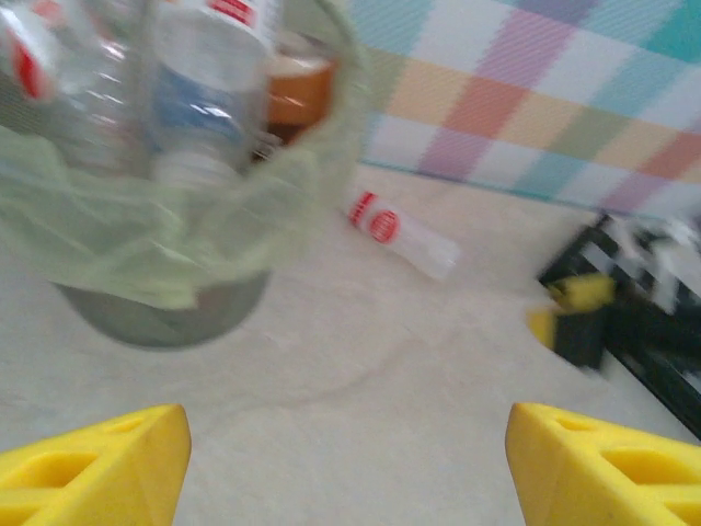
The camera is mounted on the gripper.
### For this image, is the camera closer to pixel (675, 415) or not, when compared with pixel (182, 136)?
no

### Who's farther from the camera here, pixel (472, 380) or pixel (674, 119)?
The more distant is pixel (674, 119).

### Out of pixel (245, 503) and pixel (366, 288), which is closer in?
Pretty sure it's pixel (245, 503).

